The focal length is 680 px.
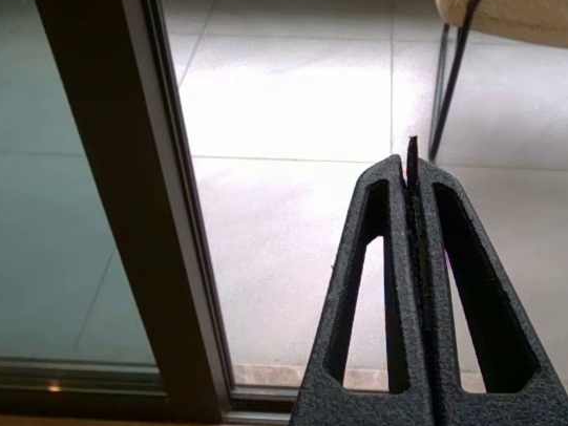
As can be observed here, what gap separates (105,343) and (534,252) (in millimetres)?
906

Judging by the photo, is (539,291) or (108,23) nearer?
(108,23)

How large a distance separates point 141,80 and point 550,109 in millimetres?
1408

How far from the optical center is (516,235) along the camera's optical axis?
1496 mm

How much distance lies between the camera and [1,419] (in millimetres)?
1241

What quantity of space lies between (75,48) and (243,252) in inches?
34.82

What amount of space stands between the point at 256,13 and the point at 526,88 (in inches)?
36.73

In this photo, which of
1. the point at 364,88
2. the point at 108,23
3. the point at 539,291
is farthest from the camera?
the point at 364,88

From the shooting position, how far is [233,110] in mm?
1919

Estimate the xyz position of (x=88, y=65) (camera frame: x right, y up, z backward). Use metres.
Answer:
(-0.195, 0.147, -0.705)

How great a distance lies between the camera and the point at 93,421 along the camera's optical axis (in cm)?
122.5

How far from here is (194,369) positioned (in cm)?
109.4

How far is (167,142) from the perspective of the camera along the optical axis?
804mm

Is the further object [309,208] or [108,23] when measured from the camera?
[309,208]

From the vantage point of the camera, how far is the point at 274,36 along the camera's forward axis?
219.7cm

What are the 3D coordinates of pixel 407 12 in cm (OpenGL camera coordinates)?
(41.6, 67.4, -227.4)

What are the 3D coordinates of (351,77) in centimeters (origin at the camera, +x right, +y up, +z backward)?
(19.9, 39.9, -201.4)

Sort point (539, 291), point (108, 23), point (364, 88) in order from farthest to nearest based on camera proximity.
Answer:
point (364, 88) > point (539, 291) > point (108, 23)

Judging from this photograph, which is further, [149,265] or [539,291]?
[539,291]

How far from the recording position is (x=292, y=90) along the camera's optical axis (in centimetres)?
197.4

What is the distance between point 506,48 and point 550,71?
6.40 inches

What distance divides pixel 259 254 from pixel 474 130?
2.218 feet

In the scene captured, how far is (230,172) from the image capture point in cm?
172.8
